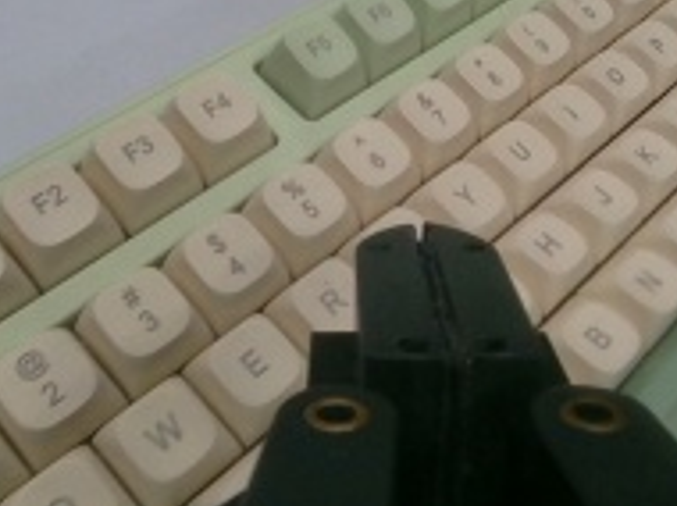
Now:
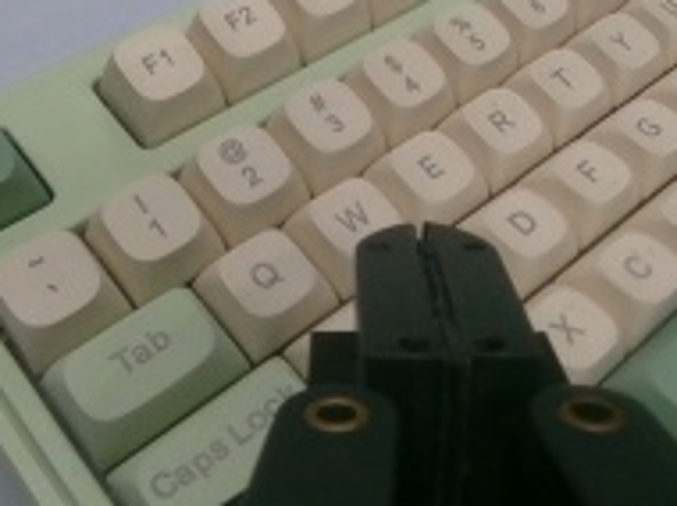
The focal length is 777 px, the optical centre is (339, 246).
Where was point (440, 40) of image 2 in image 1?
[270, 210]
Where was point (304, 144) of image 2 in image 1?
[114, 348]
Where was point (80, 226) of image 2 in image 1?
out of view
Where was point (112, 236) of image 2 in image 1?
out of view
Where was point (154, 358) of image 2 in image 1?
out of view
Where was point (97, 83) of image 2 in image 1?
out of view
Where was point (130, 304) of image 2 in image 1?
out of view
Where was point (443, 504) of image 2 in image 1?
on the gripper
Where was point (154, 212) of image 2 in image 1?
out of view
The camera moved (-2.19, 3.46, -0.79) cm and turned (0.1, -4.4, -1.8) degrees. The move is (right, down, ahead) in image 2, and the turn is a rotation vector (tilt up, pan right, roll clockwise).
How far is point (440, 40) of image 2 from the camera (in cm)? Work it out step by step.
Match in image 1: (270, 210)
Lens distortion: small
Corrected for the turn = (270, 210) rotated by (-0.1, 4.4, 1.8) degrees = (331, 210)
Shift in y = 210 − 40 = 170 px
Pixels from centre = 210 − 246 = -36 px
Depth = (focal length × move down − pixels from centre × move ahead) / shift = (777 × 3.46 − (-36) × (-0.79)) / 170 = (2688.42 − 28.44) / 170 = 2659.98 / 170 = 15.6 cm
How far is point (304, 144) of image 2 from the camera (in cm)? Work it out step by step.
Match in image 1: (114, 348)
Lens distortion: small
Corrected for the turn = (114, 348) rotated by (-0.1, 4.4, 1.8) degrees = (174, 341)
Shift in y = 341 − 144 = 197 px
Pixels from centre = 341 − 246 = 95 px
Depth = (focal length × move down − pixels from centre × move ahead) / shift = (777 × 3.46 − 95 × (-0.79)) / 197 = (2688.42 − (-75.05)) / 197 = 2763.47 / 197 = 14.0 cm
